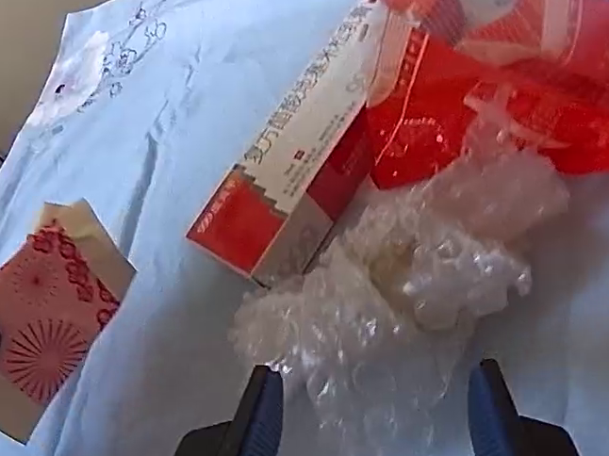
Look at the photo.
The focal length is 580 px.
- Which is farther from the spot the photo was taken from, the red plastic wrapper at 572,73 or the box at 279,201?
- The box is the more distant one.
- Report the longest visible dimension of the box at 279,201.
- 8.8 cm, roughly.
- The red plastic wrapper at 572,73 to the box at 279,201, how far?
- Around 10.1 cm, point to point.
